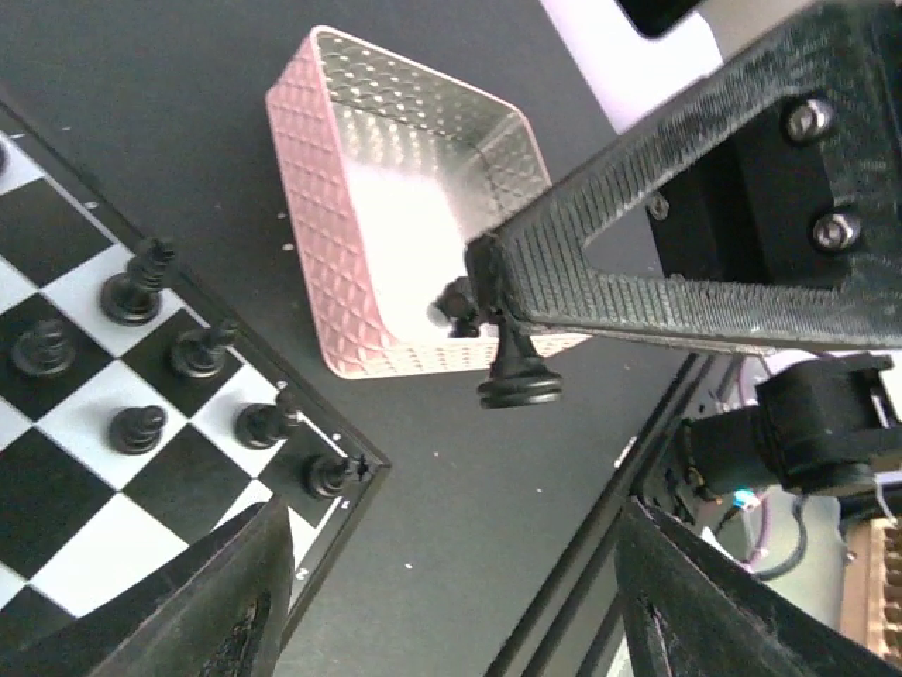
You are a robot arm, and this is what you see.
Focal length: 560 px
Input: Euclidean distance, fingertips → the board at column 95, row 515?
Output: The separation between the fingertips and the board at column 95, row 515 measures 132 mm.
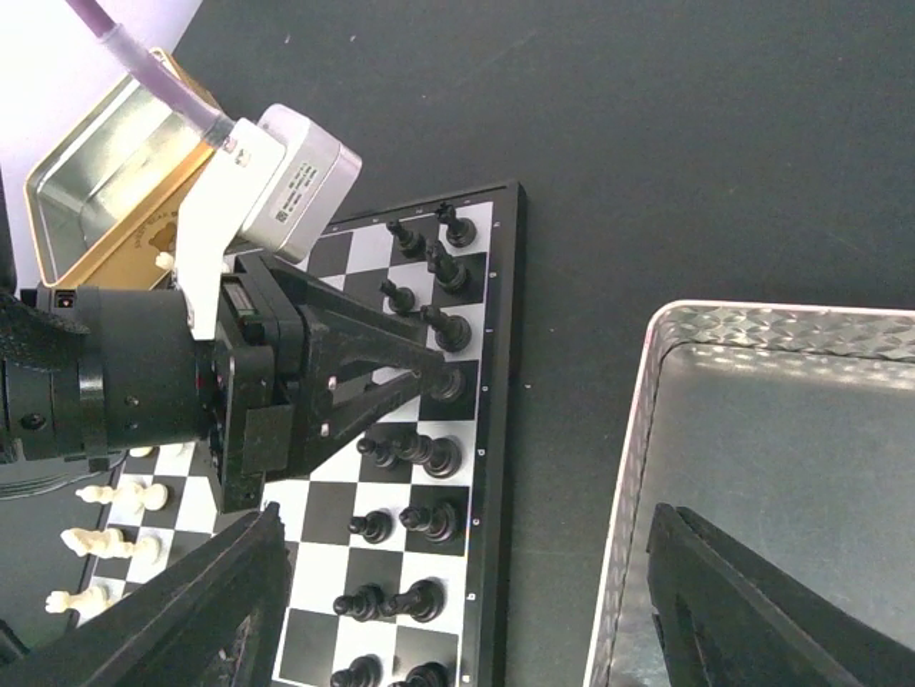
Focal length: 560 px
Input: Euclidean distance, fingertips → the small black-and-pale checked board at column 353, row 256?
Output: The separation between the fingertips and the small black-and-pale checked board at column 353, row 256 measures 276 mm.
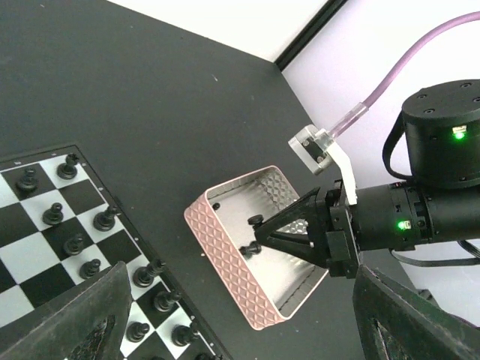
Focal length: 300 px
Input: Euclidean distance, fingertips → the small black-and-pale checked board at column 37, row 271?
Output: The separation between the fingertips and the small black-and-pale checked board at column 37, row 271 measures 211 mm.
